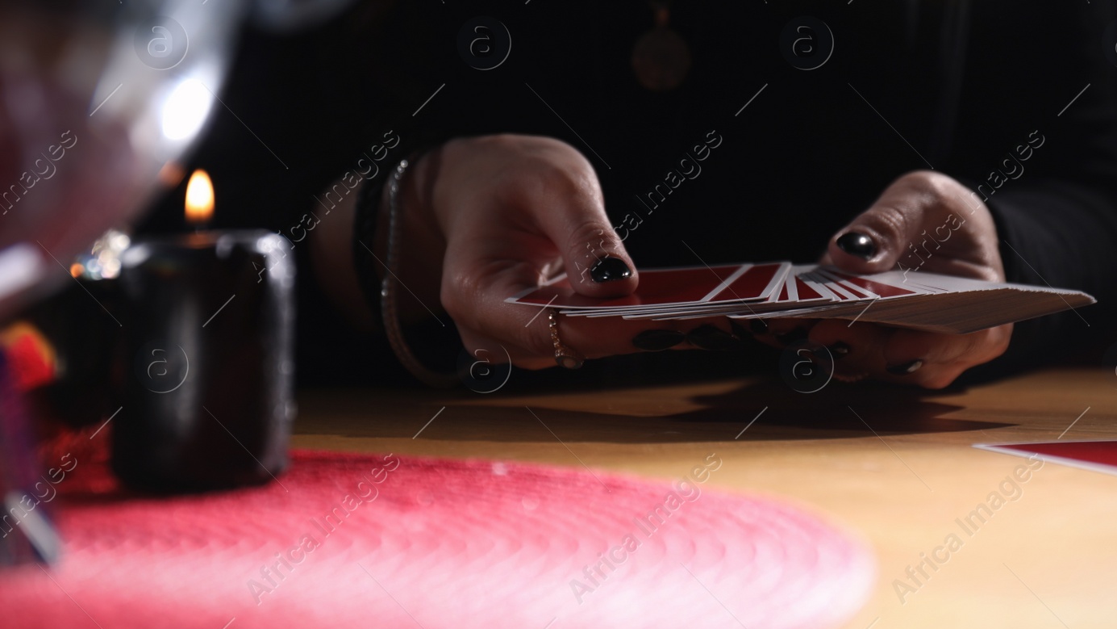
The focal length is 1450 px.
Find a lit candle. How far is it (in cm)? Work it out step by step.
Pixel: (203, 355)
Edges: (195, 487), (208, 174)
Apparent size = sqrt((208 - 195)^2 + (487 - 174)^2) = 313 px
Real size: about 8.3 cm
Distance = focal length * real size / apparent size = 1450 * 8.3 / 313 = 38.5 cm
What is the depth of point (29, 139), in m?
0.309
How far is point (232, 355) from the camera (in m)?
0.388
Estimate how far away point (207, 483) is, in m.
0.378
